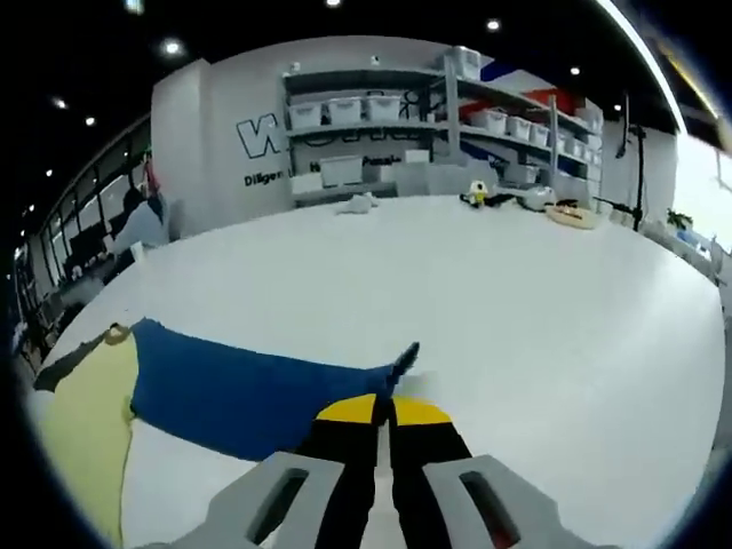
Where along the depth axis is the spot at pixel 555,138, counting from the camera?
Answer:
~2.00 m.
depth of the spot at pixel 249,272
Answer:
~0.43 m.
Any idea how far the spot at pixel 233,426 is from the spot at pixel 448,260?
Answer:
~0.40 m.
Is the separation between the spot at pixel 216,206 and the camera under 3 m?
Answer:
Yes.
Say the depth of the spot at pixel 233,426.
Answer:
~0.15 m.
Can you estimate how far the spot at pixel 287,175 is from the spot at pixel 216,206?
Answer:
~0.88 m.
